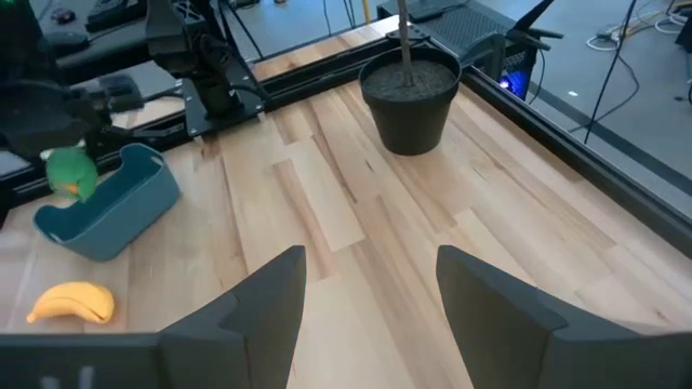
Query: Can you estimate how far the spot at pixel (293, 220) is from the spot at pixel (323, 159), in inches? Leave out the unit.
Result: 4.2
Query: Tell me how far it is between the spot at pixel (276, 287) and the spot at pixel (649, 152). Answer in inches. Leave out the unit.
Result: 74.3
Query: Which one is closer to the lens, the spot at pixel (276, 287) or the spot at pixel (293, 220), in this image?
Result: spot at pixel (276, 287)
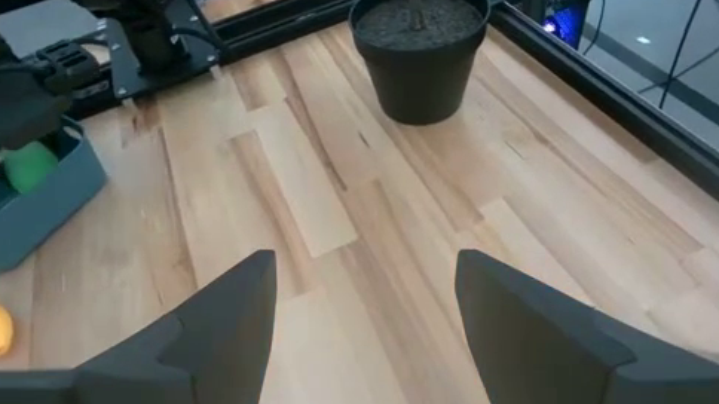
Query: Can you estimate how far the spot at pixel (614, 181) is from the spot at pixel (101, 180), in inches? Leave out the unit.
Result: 18.3
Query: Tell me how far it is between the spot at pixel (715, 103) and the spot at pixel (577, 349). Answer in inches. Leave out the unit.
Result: 74.4
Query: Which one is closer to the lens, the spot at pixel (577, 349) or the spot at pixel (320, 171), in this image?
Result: spot at pixel (577, 349)
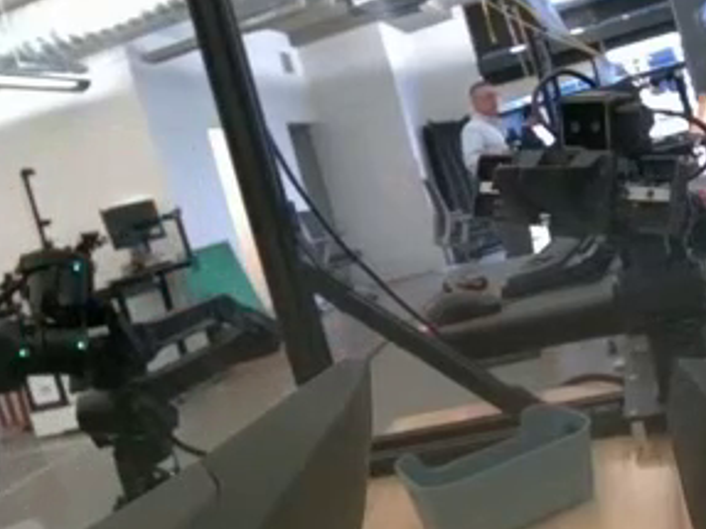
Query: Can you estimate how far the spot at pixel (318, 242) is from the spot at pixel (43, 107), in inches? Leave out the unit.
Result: 195.7
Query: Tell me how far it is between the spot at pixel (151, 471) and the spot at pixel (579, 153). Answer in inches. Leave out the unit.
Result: 23.9
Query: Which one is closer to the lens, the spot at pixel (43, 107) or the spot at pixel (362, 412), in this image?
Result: spot at pixel (362, 412)
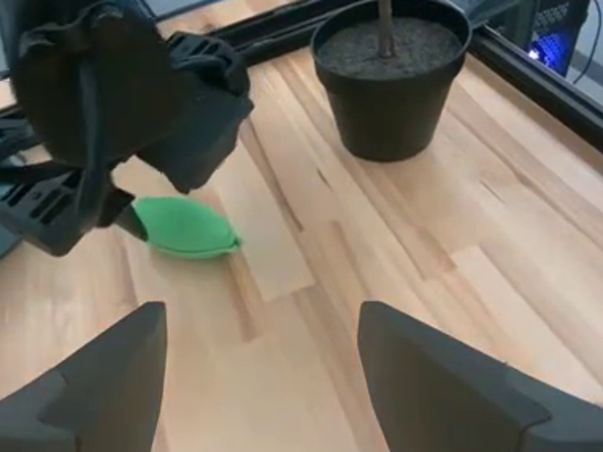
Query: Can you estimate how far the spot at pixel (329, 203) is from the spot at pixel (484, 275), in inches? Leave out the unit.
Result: 5.2
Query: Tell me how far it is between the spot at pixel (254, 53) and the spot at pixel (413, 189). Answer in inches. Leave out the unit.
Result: 10.4
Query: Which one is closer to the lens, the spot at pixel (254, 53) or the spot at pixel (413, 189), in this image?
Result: spot at pixel (413, 189)
